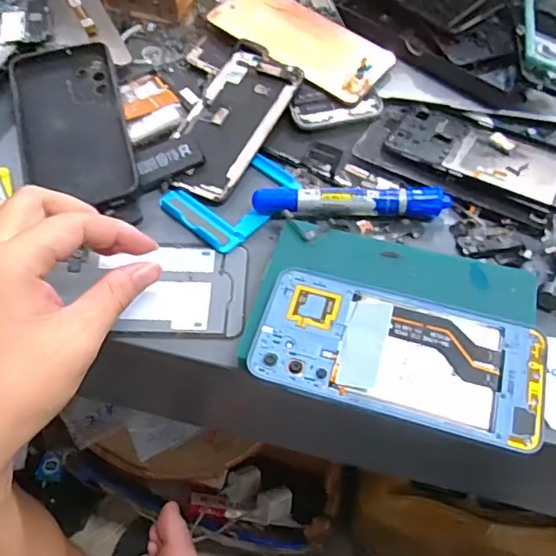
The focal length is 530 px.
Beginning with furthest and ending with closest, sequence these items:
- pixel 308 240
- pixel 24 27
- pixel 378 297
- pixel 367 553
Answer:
pixel 367 553, pixel 24 27, pixel 308 240, pixel 378 297

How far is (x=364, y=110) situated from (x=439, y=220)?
116 mm

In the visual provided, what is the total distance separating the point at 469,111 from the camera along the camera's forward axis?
441 mm

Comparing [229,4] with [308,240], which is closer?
[308,240]

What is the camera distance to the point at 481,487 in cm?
73.3

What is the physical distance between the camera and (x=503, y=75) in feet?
1.454

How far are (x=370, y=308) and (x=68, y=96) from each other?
11.82 inches

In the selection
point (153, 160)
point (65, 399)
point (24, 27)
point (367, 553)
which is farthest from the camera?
point (367, 553)

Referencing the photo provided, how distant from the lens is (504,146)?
0.410 metres

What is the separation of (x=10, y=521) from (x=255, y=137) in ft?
0.969

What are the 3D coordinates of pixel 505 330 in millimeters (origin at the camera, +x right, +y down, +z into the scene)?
(131, 30, 303)

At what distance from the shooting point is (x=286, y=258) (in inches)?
13.47

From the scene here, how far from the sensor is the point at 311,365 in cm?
29.3

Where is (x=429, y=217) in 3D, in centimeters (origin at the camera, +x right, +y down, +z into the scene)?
(10.6, -4.2, 37.3)

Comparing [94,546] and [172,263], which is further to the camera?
[94,546]

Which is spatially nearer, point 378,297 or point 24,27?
point 378,297

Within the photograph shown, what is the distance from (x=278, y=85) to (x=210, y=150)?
0.266 ft

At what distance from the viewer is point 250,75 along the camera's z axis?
443 mm

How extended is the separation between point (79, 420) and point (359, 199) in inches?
21.41

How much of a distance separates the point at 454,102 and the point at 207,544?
669 millimetres

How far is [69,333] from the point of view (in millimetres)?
266

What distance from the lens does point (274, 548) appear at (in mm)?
741

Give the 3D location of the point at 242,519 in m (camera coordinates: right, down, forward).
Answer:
(-0.050, 0.344, 0.743)
